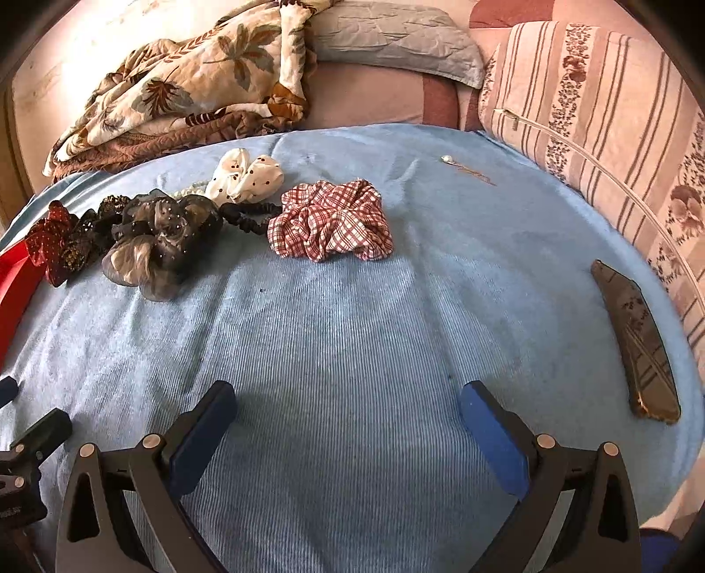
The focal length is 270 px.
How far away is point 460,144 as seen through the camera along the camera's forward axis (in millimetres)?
398

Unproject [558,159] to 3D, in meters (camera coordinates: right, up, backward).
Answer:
(0.342, 0.235, -0.291)

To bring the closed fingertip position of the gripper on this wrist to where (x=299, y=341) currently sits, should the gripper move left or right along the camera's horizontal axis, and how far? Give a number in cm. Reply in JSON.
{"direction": "left", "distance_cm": 2.5}

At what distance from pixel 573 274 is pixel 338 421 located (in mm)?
227

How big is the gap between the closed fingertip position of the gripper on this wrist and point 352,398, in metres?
0.01

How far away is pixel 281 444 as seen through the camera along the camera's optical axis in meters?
0.10

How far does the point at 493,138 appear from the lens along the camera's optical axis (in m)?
0.45

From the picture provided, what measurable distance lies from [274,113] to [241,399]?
0.53 metres

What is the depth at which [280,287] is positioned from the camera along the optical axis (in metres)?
0.16

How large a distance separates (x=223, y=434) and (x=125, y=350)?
0.10 meters

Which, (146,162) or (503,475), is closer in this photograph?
(503,475)

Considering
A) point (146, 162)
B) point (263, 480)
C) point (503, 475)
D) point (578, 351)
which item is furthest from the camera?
point (146, 162)

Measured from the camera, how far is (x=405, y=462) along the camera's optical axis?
9.5 cm

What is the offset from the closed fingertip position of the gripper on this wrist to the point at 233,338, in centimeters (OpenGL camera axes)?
(-6.2, 1.8, -0.7)

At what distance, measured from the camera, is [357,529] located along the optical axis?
0.250 ft

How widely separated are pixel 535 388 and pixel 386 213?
174 mm

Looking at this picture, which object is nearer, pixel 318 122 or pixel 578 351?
pixel 578 351

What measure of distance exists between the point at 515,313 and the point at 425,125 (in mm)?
475

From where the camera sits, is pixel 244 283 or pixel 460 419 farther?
pixel 244 283

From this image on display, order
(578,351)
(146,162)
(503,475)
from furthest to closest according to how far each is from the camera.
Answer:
1. (146,162)
2. (578,351)
3. (503,475)

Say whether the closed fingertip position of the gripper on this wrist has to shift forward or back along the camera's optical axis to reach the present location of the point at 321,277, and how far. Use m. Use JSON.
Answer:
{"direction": "forward", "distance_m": 0.038}

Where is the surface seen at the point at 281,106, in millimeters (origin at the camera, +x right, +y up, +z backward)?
(-128, 386, -414)

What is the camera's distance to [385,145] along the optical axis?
354mm

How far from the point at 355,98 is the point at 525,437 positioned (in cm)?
60.2

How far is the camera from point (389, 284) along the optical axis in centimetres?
16.3

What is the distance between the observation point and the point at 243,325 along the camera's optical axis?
142 millimetres

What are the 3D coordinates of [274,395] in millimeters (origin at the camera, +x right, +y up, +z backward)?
(-33, -41, -115)
